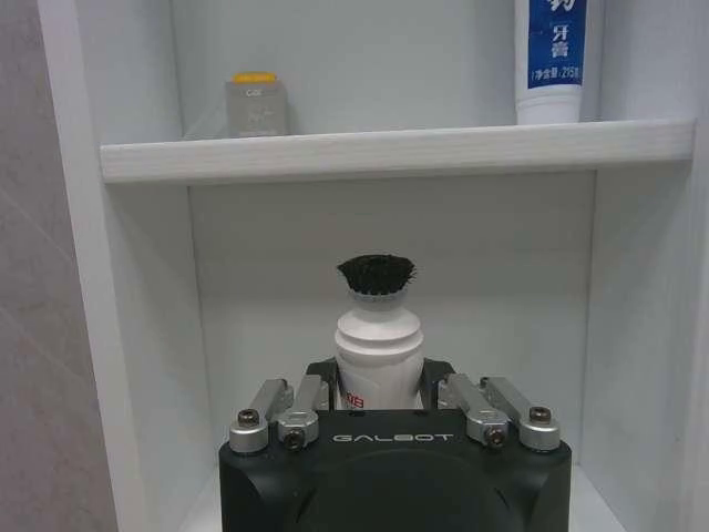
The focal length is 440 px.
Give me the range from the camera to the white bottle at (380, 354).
around 18.3 centimetres

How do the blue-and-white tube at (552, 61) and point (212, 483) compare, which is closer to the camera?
the blue-and-white tube at (552, 61)

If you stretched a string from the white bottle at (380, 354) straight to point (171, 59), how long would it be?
around 22.5 centimetres

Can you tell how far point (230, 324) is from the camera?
around 30.0 centimetres

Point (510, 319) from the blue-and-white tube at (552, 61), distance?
around 15.8 centimetres

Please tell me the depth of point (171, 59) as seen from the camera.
around 26.8 centimetres

